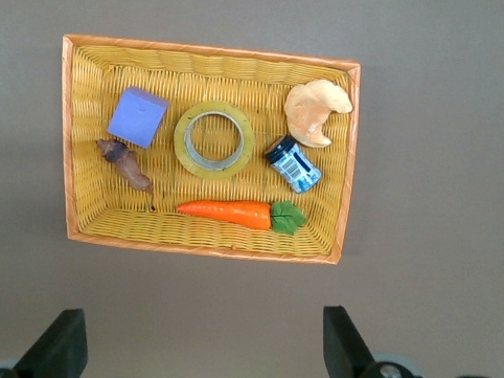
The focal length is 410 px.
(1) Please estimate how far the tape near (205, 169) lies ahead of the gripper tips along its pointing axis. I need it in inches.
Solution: Looks like 16.4 inches.
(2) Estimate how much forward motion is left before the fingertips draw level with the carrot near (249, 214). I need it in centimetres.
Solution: 43.6 centimetres.
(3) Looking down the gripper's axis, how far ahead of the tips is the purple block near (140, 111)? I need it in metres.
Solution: I'd say 0.393 metres.
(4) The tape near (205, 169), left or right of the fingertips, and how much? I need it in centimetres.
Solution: Looks like 2.3 centimetres to the left.
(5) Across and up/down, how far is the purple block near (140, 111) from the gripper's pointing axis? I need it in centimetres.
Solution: Move the gripper 10.8 centimetres to the left and 8.8 centimetres up.
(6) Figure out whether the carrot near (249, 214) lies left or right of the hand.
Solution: Right, judging by the image.
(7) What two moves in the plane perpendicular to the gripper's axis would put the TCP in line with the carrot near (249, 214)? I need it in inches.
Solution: In the gripper's frame, pointing the fingers straight at the carrot near (249, 214) calls for a shift of 1.6 inches to the right and 2.5 inches down.
